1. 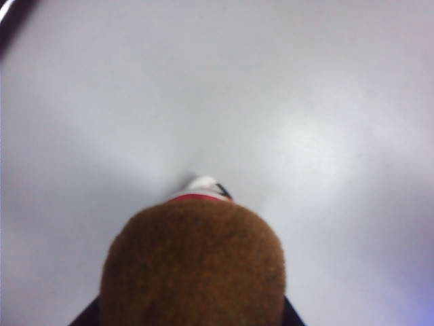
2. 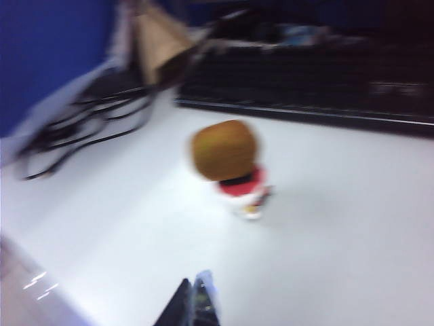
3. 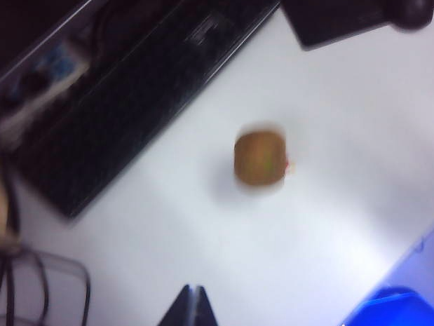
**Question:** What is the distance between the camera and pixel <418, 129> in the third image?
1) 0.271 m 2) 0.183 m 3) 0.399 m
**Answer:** 3) 0.399 m

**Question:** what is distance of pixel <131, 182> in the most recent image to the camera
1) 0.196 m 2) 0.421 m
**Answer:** 2) 0.421 m

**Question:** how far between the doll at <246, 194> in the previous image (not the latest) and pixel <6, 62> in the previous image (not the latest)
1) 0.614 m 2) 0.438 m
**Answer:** 2) 0.438 m

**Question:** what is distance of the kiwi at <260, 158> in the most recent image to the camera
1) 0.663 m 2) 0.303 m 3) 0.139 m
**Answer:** 2) 0.303 m

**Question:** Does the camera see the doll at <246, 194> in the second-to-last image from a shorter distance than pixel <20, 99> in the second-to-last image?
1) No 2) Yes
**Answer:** 2) Yes

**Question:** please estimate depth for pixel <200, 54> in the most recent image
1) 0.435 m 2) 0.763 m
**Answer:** 1) 0.435 m

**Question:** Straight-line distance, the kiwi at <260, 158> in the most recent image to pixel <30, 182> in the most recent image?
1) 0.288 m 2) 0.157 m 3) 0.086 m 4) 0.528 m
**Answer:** 1) 0.288 m

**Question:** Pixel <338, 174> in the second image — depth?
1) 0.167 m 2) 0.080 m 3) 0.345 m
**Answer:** 3) 0.345 m

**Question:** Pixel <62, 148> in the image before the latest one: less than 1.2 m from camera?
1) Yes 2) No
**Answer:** 1) Yes

